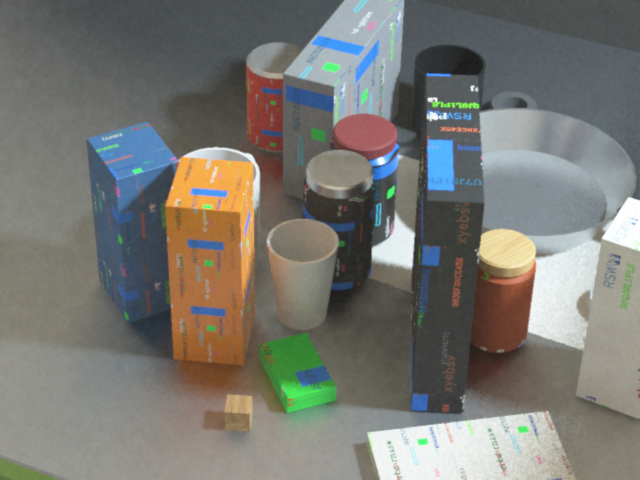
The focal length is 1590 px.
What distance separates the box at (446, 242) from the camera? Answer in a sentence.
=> The distance from the camera to the box at (446, 242) comes out to 140 centimeters.
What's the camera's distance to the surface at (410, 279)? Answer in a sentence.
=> From the lens, the surface at (410, 279) is about 168 centimeters away.
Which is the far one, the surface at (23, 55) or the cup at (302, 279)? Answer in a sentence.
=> Of the surface at (23, 55) and the cup at (302, 279), the one sitting further away is the surface at (23, 55).
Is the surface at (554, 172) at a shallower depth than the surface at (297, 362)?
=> No.
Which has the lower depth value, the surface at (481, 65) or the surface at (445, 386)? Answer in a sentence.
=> In the depth comparison of the surface at (481, 65) and the surface at (445, 386), the closer one is the surface at (445, 386).
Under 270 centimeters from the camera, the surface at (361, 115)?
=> Yes.
